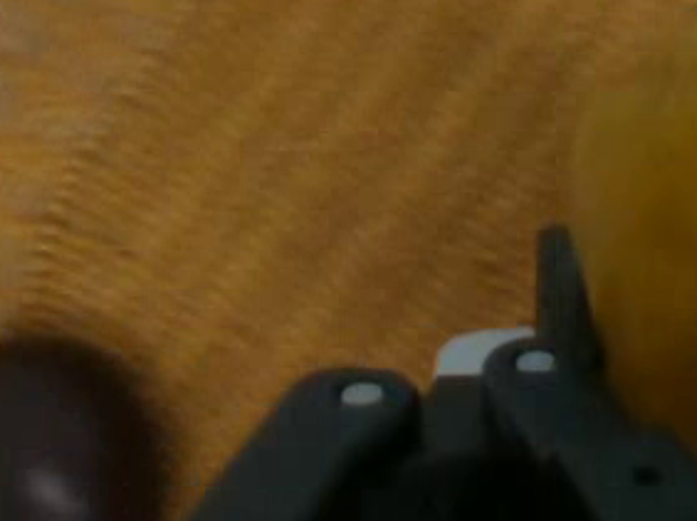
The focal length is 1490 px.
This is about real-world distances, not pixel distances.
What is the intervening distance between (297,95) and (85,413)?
0.379 ft

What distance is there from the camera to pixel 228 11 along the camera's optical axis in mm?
483

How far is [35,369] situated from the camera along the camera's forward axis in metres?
0.440

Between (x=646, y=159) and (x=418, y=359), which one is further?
(x=418, y=359)

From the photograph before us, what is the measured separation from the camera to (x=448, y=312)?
1.445 feet

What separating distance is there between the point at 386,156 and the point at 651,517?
0.347 m

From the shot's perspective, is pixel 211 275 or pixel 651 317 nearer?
pixel 651 317

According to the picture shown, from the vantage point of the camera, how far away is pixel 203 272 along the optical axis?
18.75 inches

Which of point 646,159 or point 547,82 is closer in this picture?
point 646,159

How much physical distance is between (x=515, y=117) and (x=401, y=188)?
41 millimetres

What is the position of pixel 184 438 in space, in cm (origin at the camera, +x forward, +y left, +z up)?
(46.8, 4.9, -5.3)

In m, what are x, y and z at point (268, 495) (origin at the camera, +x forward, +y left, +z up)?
(0.129, 0.006, -0.019)

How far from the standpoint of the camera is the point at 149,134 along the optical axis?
0.489 metres

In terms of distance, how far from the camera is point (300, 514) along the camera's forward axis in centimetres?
12.5

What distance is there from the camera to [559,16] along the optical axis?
436 millimetres

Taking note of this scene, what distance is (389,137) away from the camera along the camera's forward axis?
456mm

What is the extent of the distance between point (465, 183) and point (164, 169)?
0.103 meters

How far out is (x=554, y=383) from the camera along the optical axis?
140mm

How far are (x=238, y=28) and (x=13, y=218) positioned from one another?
0.094 meters

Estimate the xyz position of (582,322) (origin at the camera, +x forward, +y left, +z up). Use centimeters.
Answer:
(15.5, -2.4, -0.7)

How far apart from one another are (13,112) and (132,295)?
70 mm
